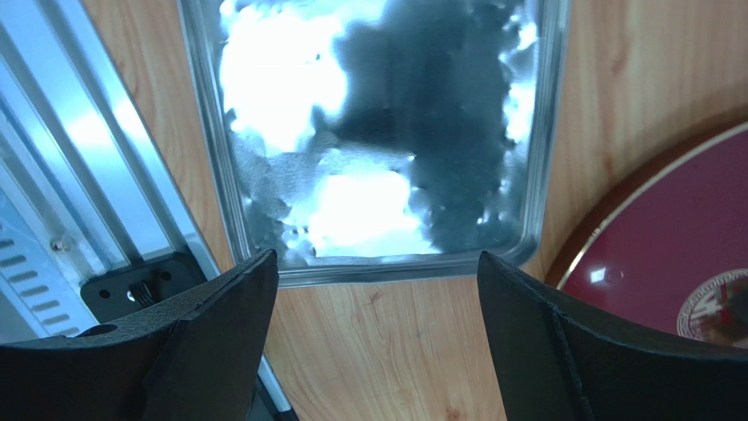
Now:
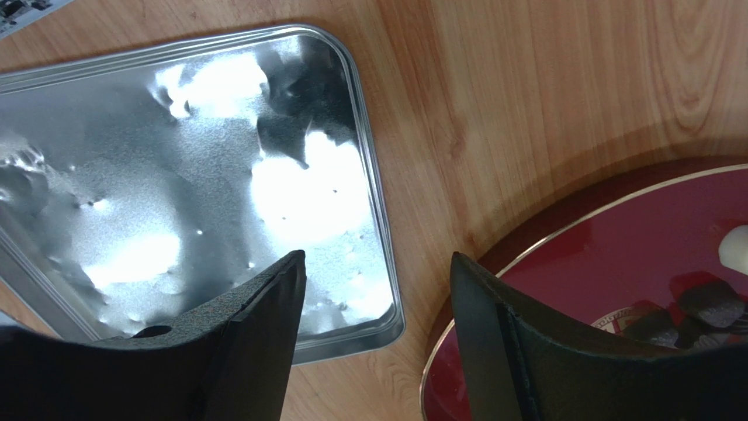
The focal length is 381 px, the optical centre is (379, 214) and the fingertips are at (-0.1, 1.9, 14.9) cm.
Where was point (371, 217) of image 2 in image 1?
[533, 122]
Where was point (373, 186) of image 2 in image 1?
[542, 89]
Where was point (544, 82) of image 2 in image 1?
[703, 12]
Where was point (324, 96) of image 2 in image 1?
out of view
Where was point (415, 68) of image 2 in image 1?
out of view
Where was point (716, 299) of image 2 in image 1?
out of view
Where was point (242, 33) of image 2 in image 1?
out of view
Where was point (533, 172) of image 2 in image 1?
[677, 102]
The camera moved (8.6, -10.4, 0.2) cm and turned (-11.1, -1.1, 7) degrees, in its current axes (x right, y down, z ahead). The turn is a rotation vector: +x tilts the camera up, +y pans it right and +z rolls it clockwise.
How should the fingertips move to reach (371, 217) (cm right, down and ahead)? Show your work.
Match in image 1: (533, 122)
Lens distortion: small
With the camera's turn undone = (533, 122) rotated by (11.1, 1.1, -7) degrees = (535, 17)
Parallax in y = 17 − 217 = -200 px
Pixels from centre = 17 − 214 = -197 px
Depth = (focal length × move down − pixels from centre × move ahead) ÷ parallax = (381 × (-10.4) − (-197) × 0.2) ÷ (-200) = (-3962.4 − (-39.4)) ÷ (-200) = -3923 ÷ (-200) = 19.6 cm
Right of the camera = (x − centre x) × depth ÷ focal length = (371 − 379) × 19.6 ÷ 381 = -0.4 cm
Down from the camera = (y − centre y) × depth ÷ focal length = (217 − 214) × 19.6 ÷ 381 = 0.2 cm
Offset = (right, down, depth) − fingertips = (-0.4, 0.2, 19.6) − (-0.1, 1.9, 14.9) = (-0.3, -1.7, 4.7) cm
If I closed now, would that point be between the fingertips? no
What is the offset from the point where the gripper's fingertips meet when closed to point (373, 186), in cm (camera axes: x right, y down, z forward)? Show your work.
Match in image 1: (542, 89)
Lens distortion: small
With the camera's turn undone = (542, 89) rotated by (11.1, 1.1, -7) degrees = (544, -23)
Parallax in y = -23 − 186 = -209 px
Pixels from centre = -23 − 214 = -237 px
Depth = (focal length × move down − pixels from centre × move ahead) ÷ parallax = (381 × (-10.4) − (-237) × 0.2) ÷ (-209) = (-3962.4 − (-47.4)) ÷ (-209) = -3915 ÷ (-209) = 18.7 cm
Right of the camera = (x − centre x) × depth ÷ focal length = (373 − 379) × 18.7 ÷ 381 = -0.3 cm
Down from the camera = (y − centre y) × depth ÷ focal length = (186 − 214) × 18.7 ÷ 381 = -1.4 cm
Offset = (right, down, depth) − fingertips = (-0.3, -1.4, 18.7) − (-0.1, 1.9, 14.9) = (-0.2, -3.3, 3.8) cm
If I closed now, would that point be between the fingertips? no
